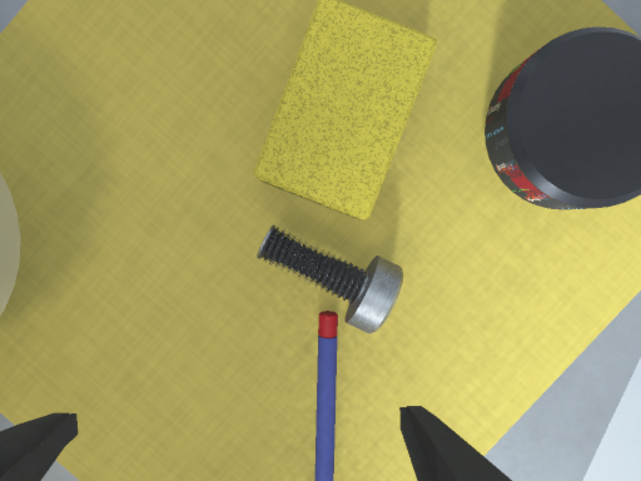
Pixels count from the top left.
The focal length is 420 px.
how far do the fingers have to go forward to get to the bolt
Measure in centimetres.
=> Around 10 centimetres to go.
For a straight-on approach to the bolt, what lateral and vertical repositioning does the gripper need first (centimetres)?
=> Needs 3 centimetres right and 2 centimetres up to point at the bolt.
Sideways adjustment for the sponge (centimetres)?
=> From here, 3 centimetres right.
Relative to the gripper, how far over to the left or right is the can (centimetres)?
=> Around 14 centimetres right.
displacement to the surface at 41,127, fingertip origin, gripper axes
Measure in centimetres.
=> Move 13 centimetres left, 10 centimetres up and 13 centimetres forward.
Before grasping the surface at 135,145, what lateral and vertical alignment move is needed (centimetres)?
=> 8 centimetres left and 9 centimetres up should do it.
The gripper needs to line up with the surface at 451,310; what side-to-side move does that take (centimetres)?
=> 9 centimetres right.
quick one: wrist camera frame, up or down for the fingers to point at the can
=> Up, toward the can.
